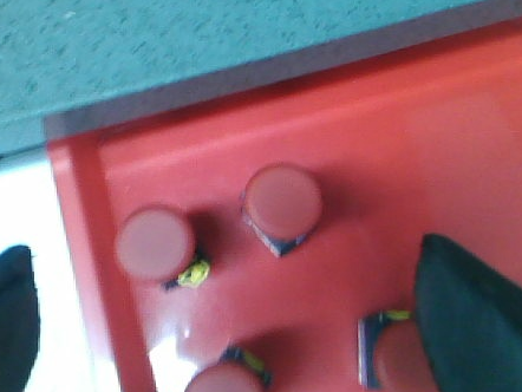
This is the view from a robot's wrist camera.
<question>depth from camera for the red tray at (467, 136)
Options: 35.5 cm | 64.5 cm</question>
<answer>35.5 cm</answer>
<question>is the red tray on the gripper's right side
Options: Yes | No</question>
<answer>Yes</answer>
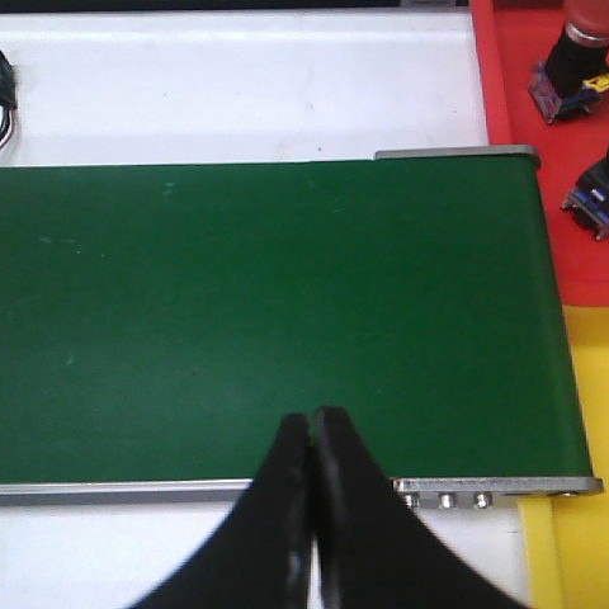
<question>depth from camera for the yellow tray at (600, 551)
Options: 29.2 cm | 125.2 cm | 47.4 cm | 77.1 cm</question>
<answer>29.2 cm</answer>
<question>is the yellow tray on the gripper's right side
Options: Yes | No</question>
<answer>Yes</answer>
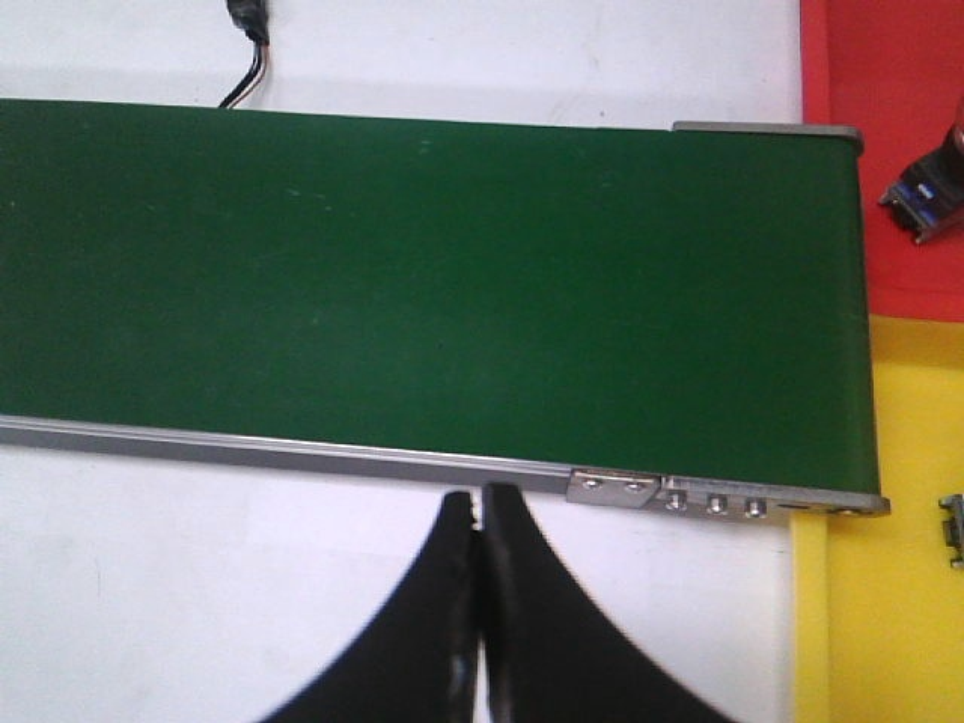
<question>depth from camera for the red tray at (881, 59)
Options: 87.4 cm | 41.1 cm</question>
<answer>41.1 cm</answer>
<question>is the red tray on the gripper's right side
Options: No | Yes</question>
<answer>Yes</answer>
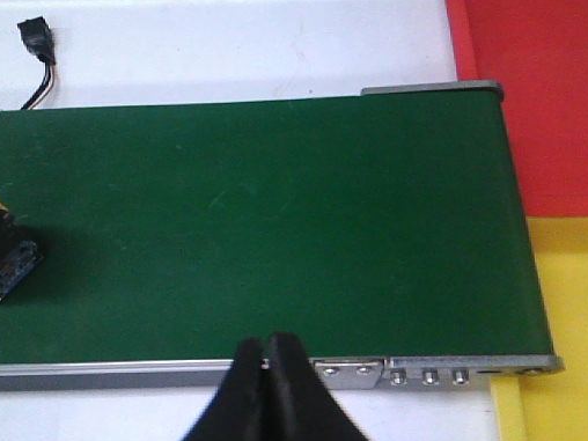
<question>depth from camera for the red tray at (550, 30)
Options: 42.5 cm | 20.6 cm | 29.6 cm</question>
<answer>42.5 cm</answer>
<question>is the red tray on the gripper's right side
Options: No | Yes</question>
<answer>Yes</answer>
